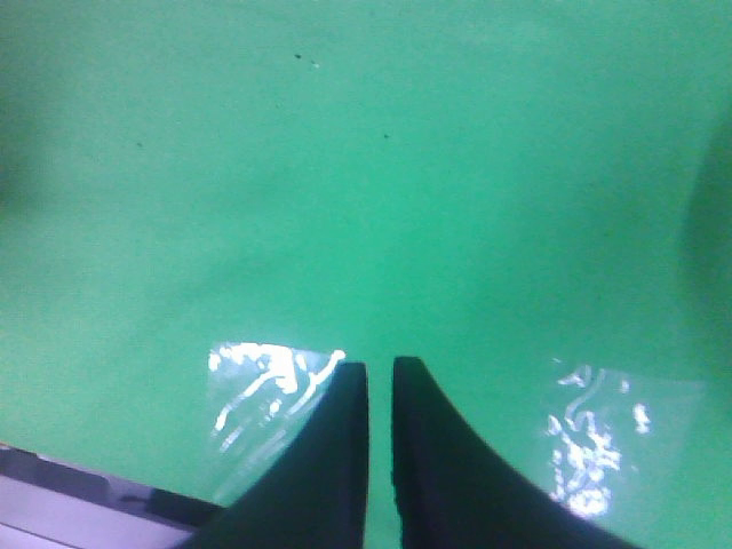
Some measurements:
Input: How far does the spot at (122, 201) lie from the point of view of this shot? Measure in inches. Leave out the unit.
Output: 9.6
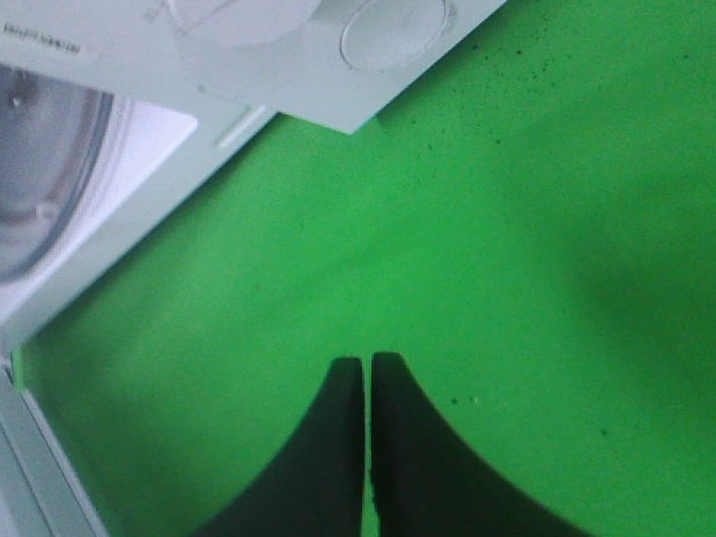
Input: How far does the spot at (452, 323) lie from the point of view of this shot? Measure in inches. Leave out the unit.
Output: 8.1
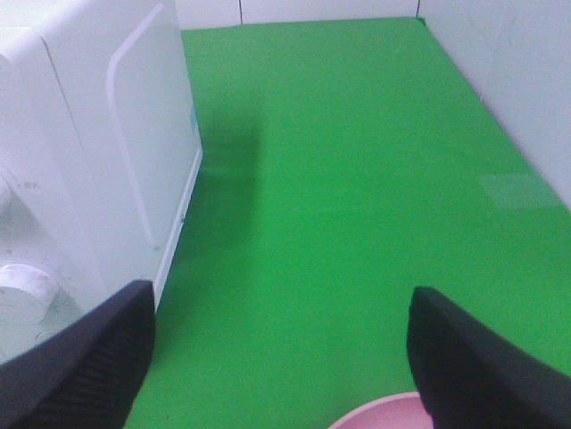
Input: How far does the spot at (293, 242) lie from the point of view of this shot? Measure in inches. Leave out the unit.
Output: 17.9
